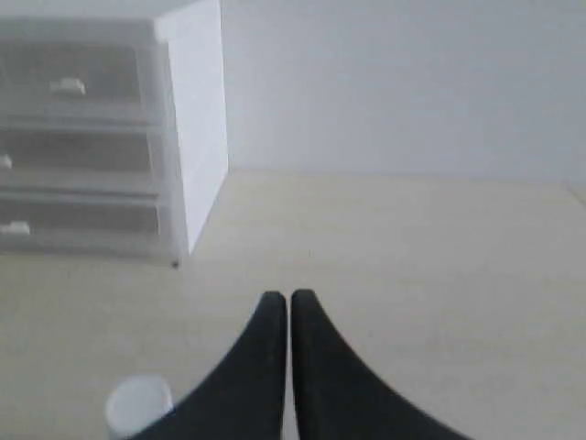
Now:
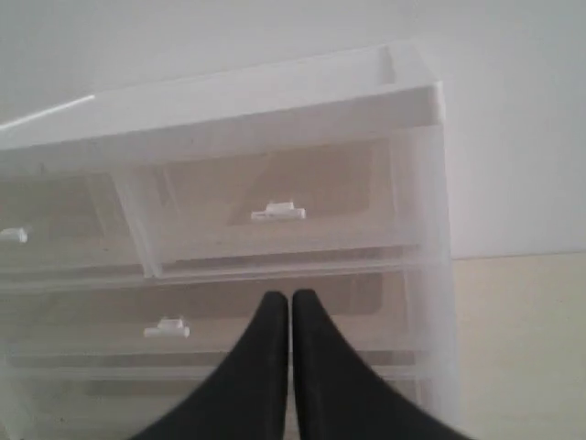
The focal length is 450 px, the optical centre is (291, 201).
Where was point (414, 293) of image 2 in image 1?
[156, 153]
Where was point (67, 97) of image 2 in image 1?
out of view
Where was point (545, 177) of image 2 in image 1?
[304, 114]
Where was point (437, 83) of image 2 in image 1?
[156, 18]
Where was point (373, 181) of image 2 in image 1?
[130, 76]
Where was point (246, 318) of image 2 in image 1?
[51, 160]
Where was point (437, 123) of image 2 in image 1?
[154, 44]
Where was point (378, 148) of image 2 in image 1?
[133, 56]
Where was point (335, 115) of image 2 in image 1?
[97, 28]
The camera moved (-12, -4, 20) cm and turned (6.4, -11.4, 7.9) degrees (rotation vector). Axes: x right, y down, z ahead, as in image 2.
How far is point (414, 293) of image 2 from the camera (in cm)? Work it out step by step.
Match in image 1: (156, 153)
Lens distortion: small
Without the rotation = (156, 153) rotated by (-6.4, 11.4, -7.9) degrees = (248, 216)
Disparity in x = 248 - 414 = -166 px
Pixels from centre = 248 - 291 = -43 px
Depth = (focal length * move right - pixels from centre * move ahead) / disparity = (450 * (-12) - (-43) * 20) / (-166) = (-5400 - (-860)) / (-166) = -4540 / (-166) = 27.3 cm
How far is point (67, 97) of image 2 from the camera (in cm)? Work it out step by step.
Match in image 1: out of view, so can't triangulate
Depth ≈ 53.7 cm
